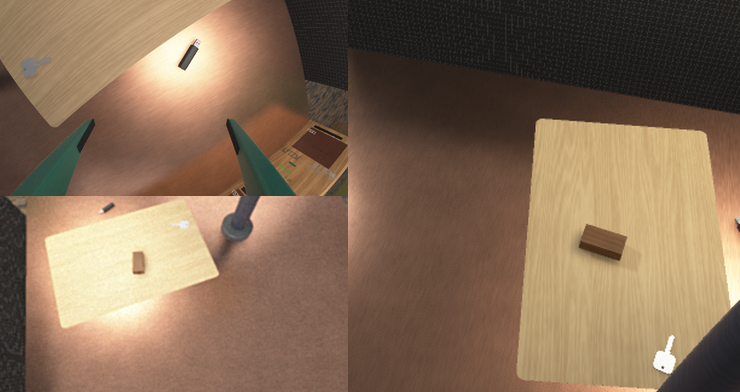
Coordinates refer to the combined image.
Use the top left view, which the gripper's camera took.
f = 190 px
<question>Quick one: depth of the key at column 31, row 66 in millimeters?</question>
<answer>224</answer>
<question>Distance from camera to pixel column 75, row 185: does it exceed 150 millimeters? Return a boolean.</question>
<answer>true</answer>
<question>In the actual world, the key at column 31, row 66 is how far from the plug at column 189, row 55 in millimeters?</question>
<answer>234</answer>
<question>Camera-to-plug at column 189, row 55 range in millimeters?</question>
<answer>280</answer>
